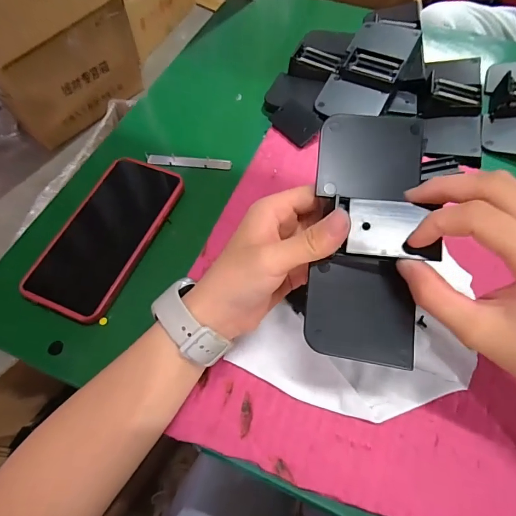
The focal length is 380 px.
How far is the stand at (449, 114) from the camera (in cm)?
43.1
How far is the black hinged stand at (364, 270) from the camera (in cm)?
24.6
